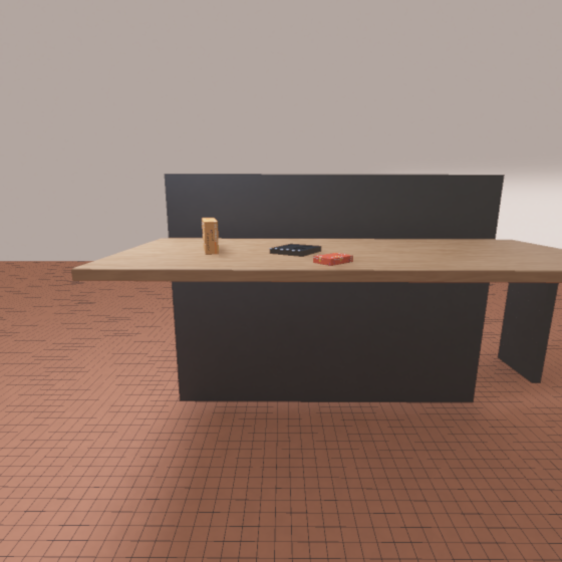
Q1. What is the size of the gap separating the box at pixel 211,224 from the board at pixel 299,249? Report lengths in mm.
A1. 150

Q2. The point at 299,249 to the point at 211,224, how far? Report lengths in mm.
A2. 265

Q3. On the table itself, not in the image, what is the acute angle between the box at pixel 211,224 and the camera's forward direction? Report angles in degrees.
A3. 14

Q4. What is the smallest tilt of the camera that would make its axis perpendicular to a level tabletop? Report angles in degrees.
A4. 77

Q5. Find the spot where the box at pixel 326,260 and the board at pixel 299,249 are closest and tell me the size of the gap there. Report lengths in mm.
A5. 85

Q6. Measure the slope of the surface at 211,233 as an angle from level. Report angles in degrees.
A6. 90

